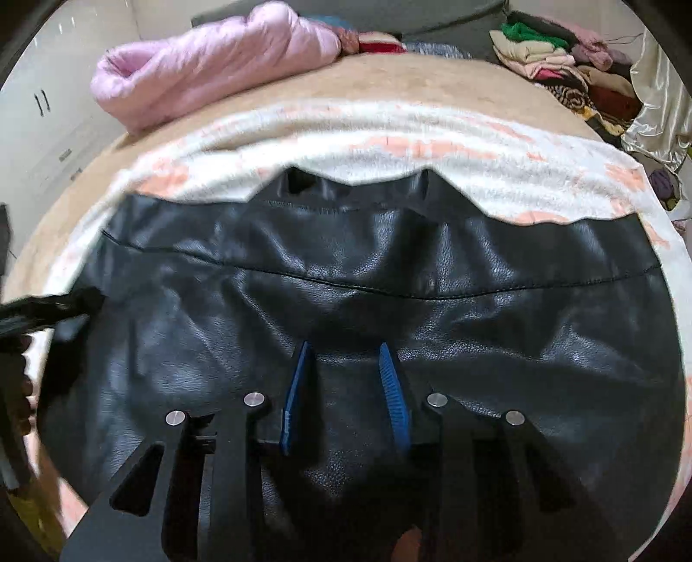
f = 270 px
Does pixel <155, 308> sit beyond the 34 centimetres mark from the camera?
no
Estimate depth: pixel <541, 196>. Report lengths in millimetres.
199 millimetres
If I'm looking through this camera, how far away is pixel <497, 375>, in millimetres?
104 millimetres
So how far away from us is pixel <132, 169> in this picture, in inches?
13.4 inches
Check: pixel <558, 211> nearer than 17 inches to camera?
yes
